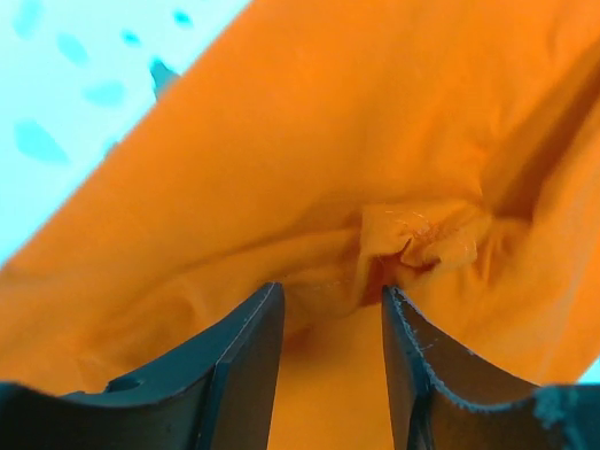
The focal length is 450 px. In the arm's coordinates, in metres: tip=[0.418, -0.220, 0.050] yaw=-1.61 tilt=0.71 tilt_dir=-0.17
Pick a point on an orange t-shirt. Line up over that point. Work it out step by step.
Orange t-shirt: at (469, 124)
Going straight down, the gripper lands at: (326, 274)
Offset right in the image ≈ 0.058 m
Offset up in the image ≈ 0.058 m
Image right, in the arm's axes = (cos(yaw), sin(yaw)) = (cos(-1.61), sin(-1.61)) = (-0.039, -0.999)
Image up, in the arm's axes = (-sin(yaw), cos(yaw)) = (0.999, -0.039)
Move = offset right * image right + offset up * image up = 0.058 * (-0.039, -0.999) + 0.058 * (0.999, -0.039) = (0.056, -0.060) m
Target = tip + move = (0.418, -0.220) + (0.056, -0.060) = (0.474, -0.280) m
Length of the move = sqrt(0.056^2 + (-0.060)^2) = 0.082 m
Already lined up (within 0.02 m)? 0.082 >= 0.02, so no
